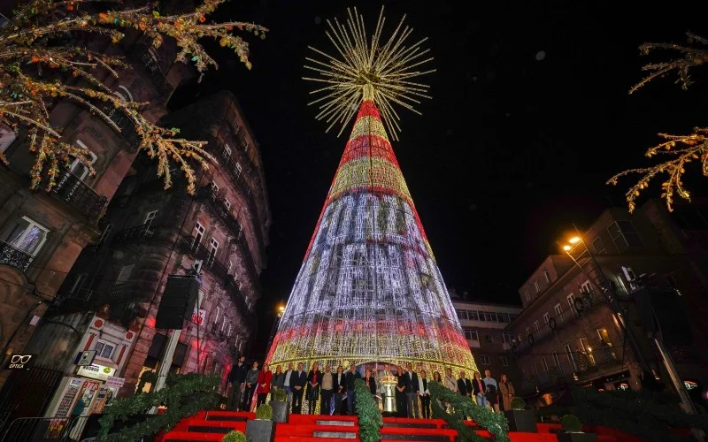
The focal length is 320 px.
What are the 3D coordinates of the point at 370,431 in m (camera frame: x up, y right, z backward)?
(-4.25, 0.33, -6.54)

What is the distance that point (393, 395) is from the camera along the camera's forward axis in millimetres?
12086

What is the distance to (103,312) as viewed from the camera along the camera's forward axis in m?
14.7

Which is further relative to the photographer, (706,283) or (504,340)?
(504,340)

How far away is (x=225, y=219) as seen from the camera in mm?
23938

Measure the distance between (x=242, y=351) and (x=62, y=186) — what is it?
70.8 feet

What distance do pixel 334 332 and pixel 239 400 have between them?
4.26m

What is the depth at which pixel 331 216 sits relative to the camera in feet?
42.0

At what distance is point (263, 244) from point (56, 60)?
3151 centimetres

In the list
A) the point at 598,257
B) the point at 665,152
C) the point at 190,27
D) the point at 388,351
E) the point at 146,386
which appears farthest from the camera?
the point at 598,257

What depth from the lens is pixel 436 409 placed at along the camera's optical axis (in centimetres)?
840

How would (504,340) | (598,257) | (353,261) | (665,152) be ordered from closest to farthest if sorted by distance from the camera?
1. (665,152)
2. (353,261)
3. (598,257)
4. (504,340)

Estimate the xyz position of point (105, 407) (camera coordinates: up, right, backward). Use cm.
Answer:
(-402, -536, -701)

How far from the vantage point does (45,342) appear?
14.3 m

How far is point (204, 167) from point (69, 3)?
333 centimetres

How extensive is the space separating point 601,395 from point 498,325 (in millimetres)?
31985

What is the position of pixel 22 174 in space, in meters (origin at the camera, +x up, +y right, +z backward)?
(1.79, -12.75, -12.48)

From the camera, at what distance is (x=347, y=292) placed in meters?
10.6

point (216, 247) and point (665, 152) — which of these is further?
point (216, 247)

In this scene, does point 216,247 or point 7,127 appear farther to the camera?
point 216,247

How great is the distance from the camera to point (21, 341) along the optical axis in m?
12.4

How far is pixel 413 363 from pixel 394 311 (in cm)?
164

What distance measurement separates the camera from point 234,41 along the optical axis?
17.7 feet
